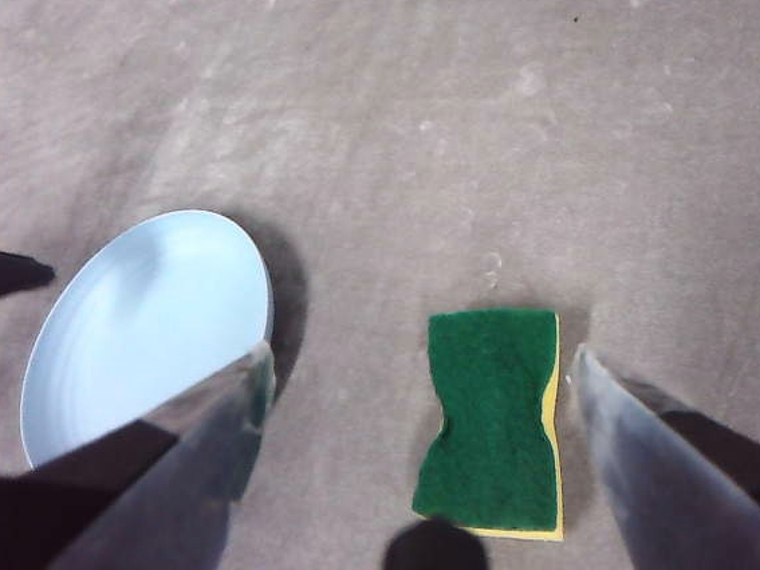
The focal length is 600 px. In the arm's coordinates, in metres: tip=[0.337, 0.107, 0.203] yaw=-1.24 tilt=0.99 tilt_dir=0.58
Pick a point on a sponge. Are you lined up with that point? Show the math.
Sponge: at (495, 417)
Where the gripper would land, going straight down: (552, 498)
Error right in the image ~ -0.022 m
Error up in the image ~ 0.035 m
Image right, in the arm's axes = (cos(yaw), sin(yaw)) = (cos(-1.24), sin(-1.24)) = (0.325, -0.946)
Image up, in the arm's axes = (-sin(yaw), cos(yaw)) = (0.946, 0.325)
Move = error right * image right + error up * image up = -0.022 * (0.325, -0.946) + 0.035 * (0.946, 0.325) = (0.026, 0.032) m
New position = tip + move = (0.337, 0.107) + (0.026, 0.032) = (0.363, 0.139) m
Distance to move = sqrt(0.026**2 + 0.032**2) = 0.041 m
Lined up (within 0.02 m)? 0.041 >= 0.02, so no
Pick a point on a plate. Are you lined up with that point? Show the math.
Plate: at (149, 330)
Where the gripper would land, going straight down: (552, 498)
Error right in the image ~ -0.276 m
Error up in the image ~ 0.132 m
Image right, in the arm's axes = (cos(yaw), sin(yaw)) = (cos(-1.24), sin(-1.24)) = (0.325, -0.946)
Image up, in the arm's axes = (-sin(yaw), cos(yaw)) = (0.946, 0.325)
Move = error right * image right + error up * image up = -0.276 * (0.325, -0.946) + 0.132 * (0.946, 0.325) = (0.035, 0.304) m
New position = tip + move = (0.337, 0.107) + (0.035, 0.304) = (0.372, 0.411) m
Distance to move = sqrt(0.035**2 + 0.304**2) = 0.306 m
Lined up (within 0.02 m)? 0.306 >= 0.02, so no
